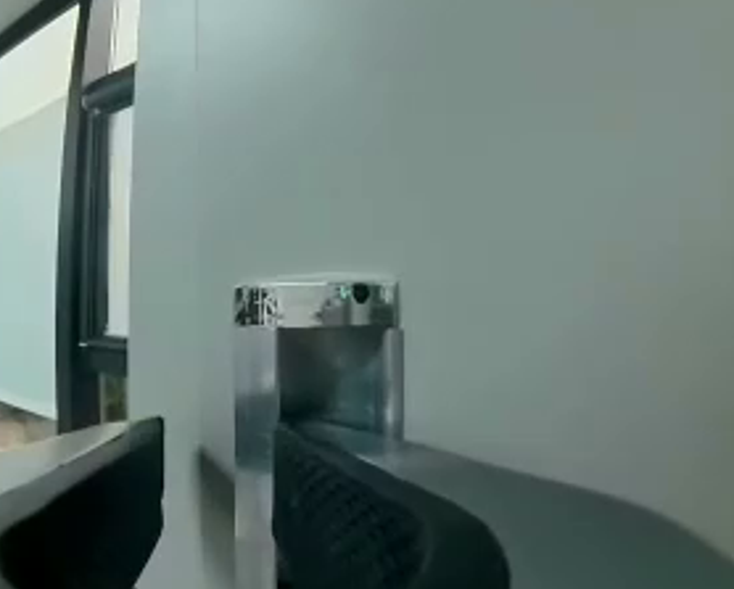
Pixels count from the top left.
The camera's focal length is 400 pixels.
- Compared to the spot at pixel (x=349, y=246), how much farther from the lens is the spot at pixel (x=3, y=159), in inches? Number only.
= 41.4
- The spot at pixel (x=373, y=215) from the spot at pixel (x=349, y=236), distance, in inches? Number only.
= 0.4
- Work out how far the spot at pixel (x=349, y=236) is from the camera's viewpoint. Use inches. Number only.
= 4.3
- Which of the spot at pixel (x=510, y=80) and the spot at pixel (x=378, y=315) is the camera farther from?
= spot at pixel (x=378, y=315)
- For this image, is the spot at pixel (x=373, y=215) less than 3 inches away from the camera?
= no
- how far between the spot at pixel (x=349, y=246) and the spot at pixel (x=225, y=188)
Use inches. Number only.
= 1.5
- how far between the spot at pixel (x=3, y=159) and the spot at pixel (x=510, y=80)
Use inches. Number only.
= 77.3
